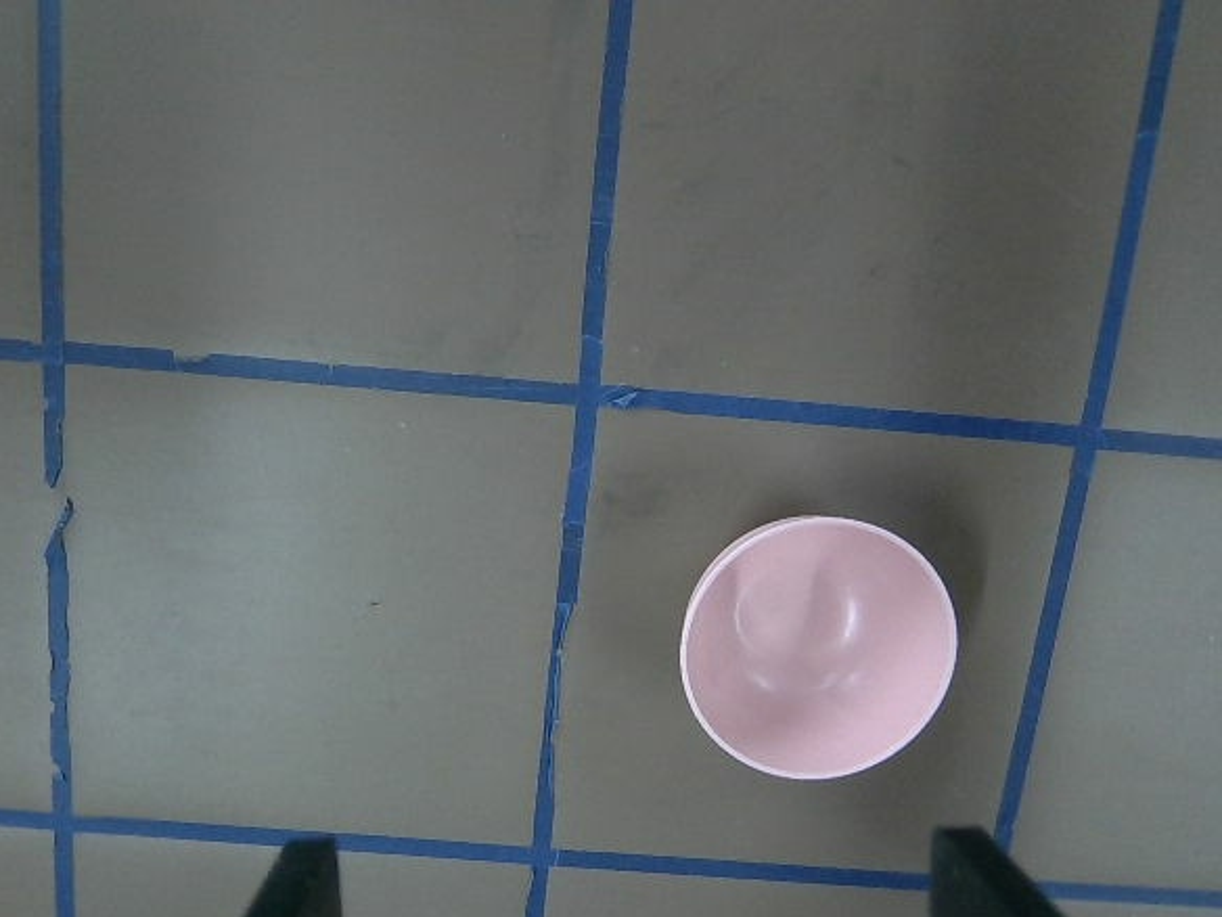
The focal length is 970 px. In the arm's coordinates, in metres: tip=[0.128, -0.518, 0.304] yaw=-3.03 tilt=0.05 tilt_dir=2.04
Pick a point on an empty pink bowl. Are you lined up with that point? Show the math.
Empty pink bowl: at (819, 647)
Going straight down, the gripper lands at: (574, 529)
Error right in the picture ≈ 0.117 m
Error up in the picture ≈ -0.061 m
Picture right, in the arm's axes = (cos(yaw), sin(yaw)) = (cos(-3.03), sin(-3.03)) = (-0.994, -0.111)
Picture up, in the arm's axes = (-sin(yaw), cos(yaw)) = (0.111, -0.994)
Move = error right × picture right + error up × picture up = 0.117 × (-0.994, -0.111) + (-0.061) × (0.111, -0.994) = (-0.123, 0.048) m
Goal = tip + move = (0.128, -0.518) + (-0.123, 0.048) = (0.005, -0.470) m
Length of the move = √((-0.123)² + 0.048²) = 0.132 m
Lined up (within 0.02 m)? 0.132 ≥ 0.02, so no
